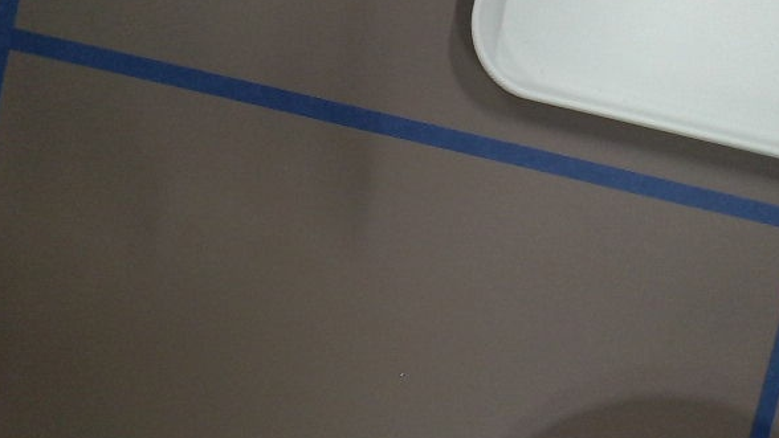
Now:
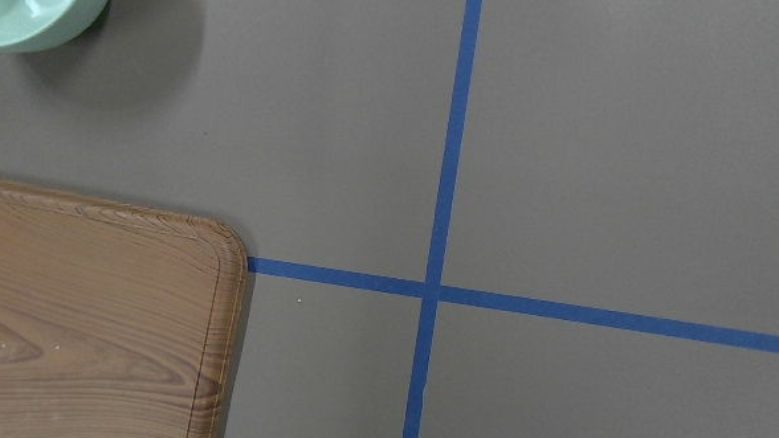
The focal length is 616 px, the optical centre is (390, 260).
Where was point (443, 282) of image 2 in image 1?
[14, 26]
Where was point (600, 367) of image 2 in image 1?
[214, 149]
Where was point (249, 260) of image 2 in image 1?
out of view
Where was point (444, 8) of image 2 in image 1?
out of view
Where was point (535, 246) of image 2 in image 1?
out of view
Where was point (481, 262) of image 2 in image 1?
[68, 0]
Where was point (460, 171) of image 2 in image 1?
out of view
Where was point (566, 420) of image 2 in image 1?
[166, 215]
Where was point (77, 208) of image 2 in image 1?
out of view
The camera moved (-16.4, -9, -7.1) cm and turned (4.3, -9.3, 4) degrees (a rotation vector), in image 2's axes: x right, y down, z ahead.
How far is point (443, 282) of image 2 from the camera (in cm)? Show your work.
Match in image 1: (14, 26)
Lens distortion: small
Without the rotation = (14, 26) rotated by (-4.3, 9.3, -4) degrees = (134, 114)
Shift in x = 134 - 443 = -309 px
Pixels from centre = 134 - 390 = -256 px
Depth = (focal length × move right - pixels from centre × move ahead) / shift = (616 × (-16.4) - (-256) × (-7.1)) / (-309) = (-10102.4 - 1817.6) / (-309) = -11920 / (-309) = 38.6 cm
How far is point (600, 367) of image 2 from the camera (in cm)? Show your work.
Match in image 1: (214, 149)
Lens distortion: small
Without the rotation = (214, 149) rotated by (-4.3, 9.3, -4) degrees = (314, 208)
Shift in x = 314 - 600 = -286 px
Pixels from centre = 314 - 390 = -76 px
Depth = (focal length × move right - pixels from centre × move ahead) / shift = (616 × (-16.4) - (-76) × (-7.1)) / (-286) = (-10102.4 - 539.6) / (-286) = -10642 / (-286) = 37.2 cm
